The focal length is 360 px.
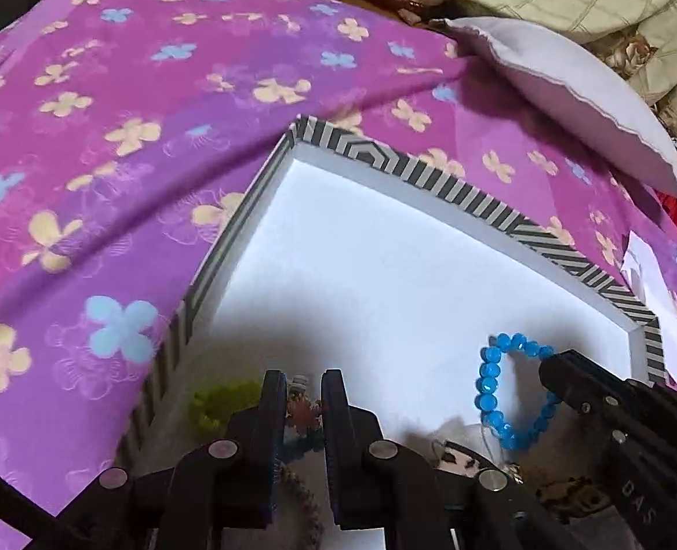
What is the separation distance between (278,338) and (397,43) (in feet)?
1.284

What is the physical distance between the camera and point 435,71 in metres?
0.333

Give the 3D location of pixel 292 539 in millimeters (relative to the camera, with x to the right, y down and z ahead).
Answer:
(-16, 110, 118)

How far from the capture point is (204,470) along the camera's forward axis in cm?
6.3

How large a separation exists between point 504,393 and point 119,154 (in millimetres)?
273

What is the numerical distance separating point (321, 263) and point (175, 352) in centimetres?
8.9

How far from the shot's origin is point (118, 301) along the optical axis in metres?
0.147

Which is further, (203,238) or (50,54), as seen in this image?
(50,54)

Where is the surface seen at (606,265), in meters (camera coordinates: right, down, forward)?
(0.271, -0.012, 0.285)

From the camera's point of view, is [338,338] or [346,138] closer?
[338,338]

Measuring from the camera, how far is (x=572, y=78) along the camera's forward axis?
0.262 metres

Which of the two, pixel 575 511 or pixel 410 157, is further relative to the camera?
pixel 410 157

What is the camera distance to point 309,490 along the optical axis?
13.0 cm

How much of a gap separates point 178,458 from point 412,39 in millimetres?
490

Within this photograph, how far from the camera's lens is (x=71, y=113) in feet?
0.637

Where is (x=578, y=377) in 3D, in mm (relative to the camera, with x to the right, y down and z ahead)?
(118, 47, 140)

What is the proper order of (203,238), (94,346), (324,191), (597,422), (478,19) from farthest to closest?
(478,19)
(324,191)
(203,238)
(94,346)
(597,422)

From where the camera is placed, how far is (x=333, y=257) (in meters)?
0.190

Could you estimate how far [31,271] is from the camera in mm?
127

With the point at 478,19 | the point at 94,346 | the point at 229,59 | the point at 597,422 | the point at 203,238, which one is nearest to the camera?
the point at 597,422

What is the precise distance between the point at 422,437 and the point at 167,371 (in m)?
0.120

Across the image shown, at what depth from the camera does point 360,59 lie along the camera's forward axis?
0.318 metres

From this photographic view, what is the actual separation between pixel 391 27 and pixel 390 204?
33.7cm
